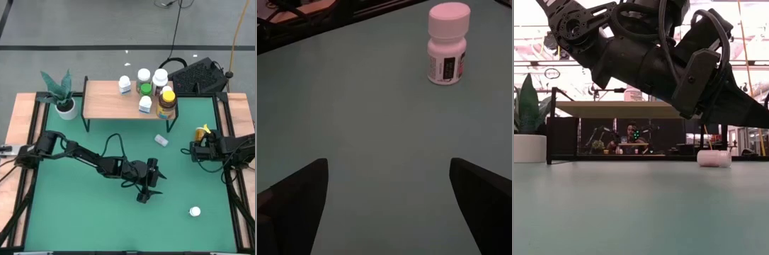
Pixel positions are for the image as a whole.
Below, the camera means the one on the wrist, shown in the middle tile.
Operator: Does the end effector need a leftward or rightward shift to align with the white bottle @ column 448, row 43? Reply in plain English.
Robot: Right.
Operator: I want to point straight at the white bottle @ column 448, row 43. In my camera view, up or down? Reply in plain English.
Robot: Shift up, then it points at the white bottle @ column 448, row 43.
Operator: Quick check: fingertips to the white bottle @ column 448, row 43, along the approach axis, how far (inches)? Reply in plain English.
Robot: 4in or so.
